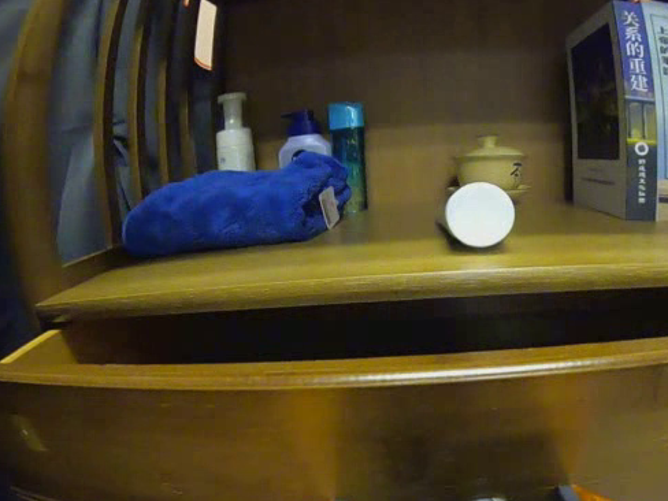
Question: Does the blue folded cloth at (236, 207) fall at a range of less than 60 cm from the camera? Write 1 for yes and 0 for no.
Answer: 1

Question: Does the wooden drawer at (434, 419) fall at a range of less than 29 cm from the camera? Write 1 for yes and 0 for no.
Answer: 1

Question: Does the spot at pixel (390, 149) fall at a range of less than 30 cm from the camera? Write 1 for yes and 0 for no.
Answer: 0

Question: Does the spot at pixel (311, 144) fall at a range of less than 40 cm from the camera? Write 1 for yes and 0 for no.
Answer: 0

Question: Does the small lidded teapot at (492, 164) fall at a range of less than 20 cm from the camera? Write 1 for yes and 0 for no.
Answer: 0

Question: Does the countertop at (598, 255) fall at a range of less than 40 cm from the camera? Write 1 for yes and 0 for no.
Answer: 1

